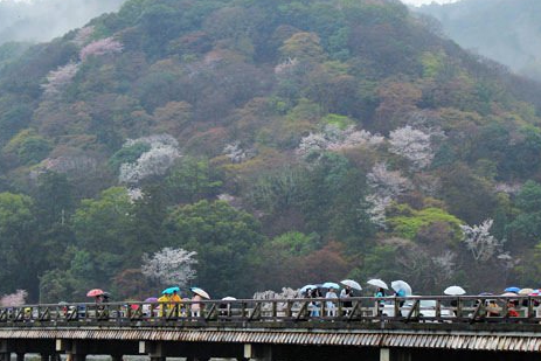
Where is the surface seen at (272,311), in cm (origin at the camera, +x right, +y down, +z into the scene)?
(7, 371, 3313)

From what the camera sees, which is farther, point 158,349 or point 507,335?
point 158,349

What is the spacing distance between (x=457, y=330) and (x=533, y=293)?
2.56 meters

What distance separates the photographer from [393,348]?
1130 inches

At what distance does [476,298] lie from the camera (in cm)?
2651

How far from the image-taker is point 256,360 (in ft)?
112

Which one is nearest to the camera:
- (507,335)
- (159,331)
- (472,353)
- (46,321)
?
(507,335)

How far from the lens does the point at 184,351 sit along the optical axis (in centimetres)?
3950

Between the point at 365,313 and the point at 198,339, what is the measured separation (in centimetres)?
677

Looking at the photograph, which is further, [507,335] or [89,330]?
[89,330]

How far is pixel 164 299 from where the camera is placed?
40.2m

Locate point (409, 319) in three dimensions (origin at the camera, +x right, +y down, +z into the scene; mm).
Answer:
(3390, 3390, 28379)

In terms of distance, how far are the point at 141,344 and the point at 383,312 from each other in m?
11.2

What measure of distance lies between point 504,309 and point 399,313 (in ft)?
12.2

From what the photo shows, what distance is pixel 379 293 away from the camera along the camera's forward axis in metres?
35.7

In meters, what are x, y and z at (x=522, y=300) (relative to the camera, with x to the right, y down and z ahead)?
(5.60, 2.67, 25.74)

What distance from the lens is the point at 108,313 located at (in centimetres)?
4121

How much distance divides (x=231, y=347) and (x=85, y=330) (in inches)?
227

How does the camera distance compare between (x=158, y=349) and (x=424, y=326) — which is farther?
(x=158, y=349)

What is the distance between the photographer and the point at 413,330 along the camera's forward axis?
92.1 feet

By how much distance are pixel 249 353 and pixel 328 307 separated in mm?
3454

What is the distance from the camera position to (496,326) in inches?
1015

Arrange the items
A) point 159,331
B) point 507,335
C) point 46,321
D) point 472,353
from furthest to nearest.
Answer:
point 46,321
point 159,331
point 472,353
point 507,335
